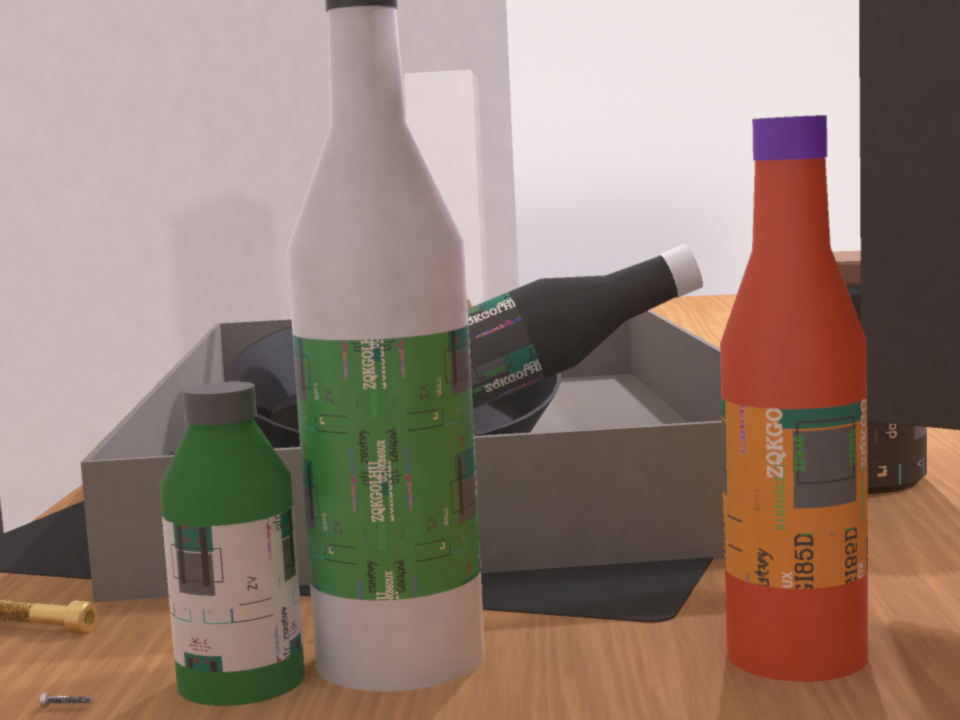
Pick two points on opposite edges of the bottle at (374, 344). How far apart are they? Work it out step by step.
Real size ≈ 7.3 cm
Opposite edges: (294, 349), (468, 340)
Size in pixels = √((468 - 294)² + (349 - 340)²) = 174 px
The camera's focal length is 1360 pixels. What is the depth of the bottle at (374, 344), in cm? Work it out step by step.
Distance = focal length · real size / size in pixels = 1360 · 7.3 / 174 = 57.1 cm
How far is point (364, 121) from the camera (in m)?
0.56
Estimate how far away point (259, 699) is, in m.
0.57
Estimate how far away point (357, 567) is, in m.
0.57
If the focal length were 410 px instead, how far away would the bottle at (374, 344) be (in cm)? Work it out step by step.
Distance = focal length · real size / size in pixels = 410 · 7.3 / 174 = 17.2 cm
